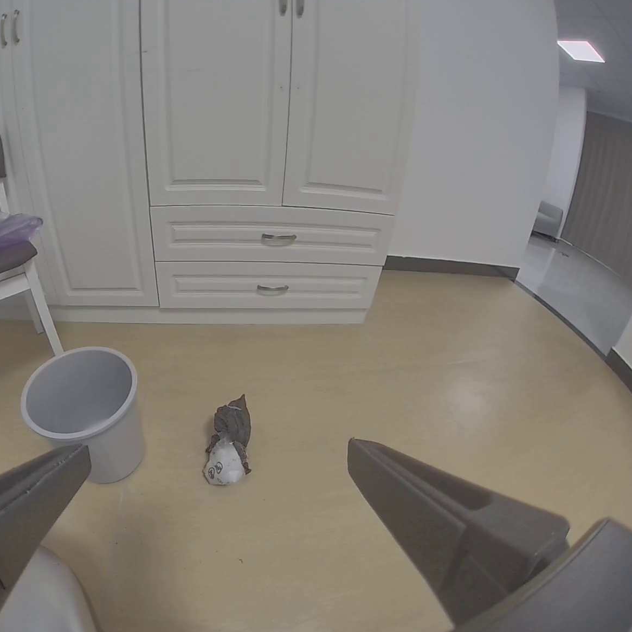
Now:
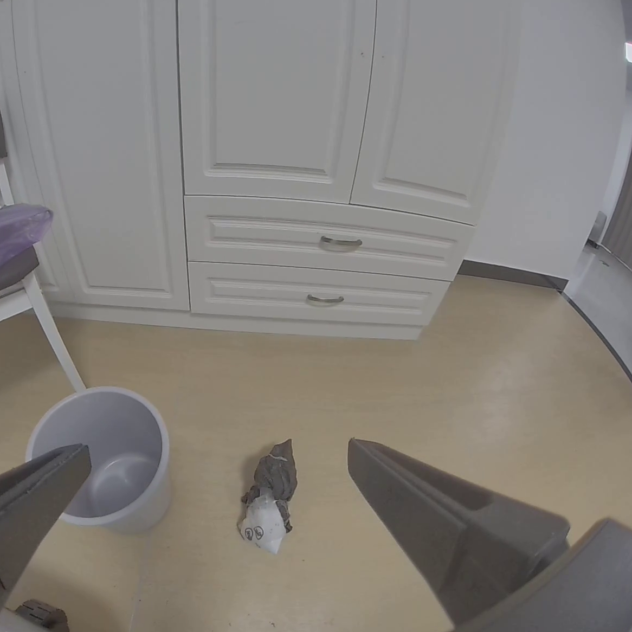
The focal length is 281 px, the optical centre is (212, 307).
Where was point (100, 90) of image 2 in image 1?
[83, 124]
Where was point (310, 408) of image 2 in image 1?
[264, 378]
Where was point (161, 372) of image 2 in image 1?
[135, 358]
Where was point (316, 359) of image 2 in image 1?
[270, 342]
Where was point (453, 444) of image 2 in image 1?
[400, 403]
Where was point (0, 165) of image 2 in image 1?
[0, 184]
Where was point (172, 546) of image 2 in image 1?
[144, 493]
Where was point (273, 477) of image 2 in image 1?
[227, 420]
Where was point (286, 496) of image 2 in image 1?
[241, 438]
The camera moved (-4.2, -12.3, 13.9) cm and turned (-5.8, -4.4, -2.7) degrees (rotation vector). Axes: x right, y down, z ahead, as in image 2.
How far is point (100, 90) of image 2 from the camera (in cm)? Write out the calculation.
In image 1: (83, 124)
Lens distortion: too large to triangulate
Estimated depth ~ 49.9 cm
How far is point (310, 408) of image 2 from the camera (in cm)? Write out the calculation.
In image 1: (264, 378)
Lens distortion: too large to triangulate
Estimated depth ~ 68.5 cm
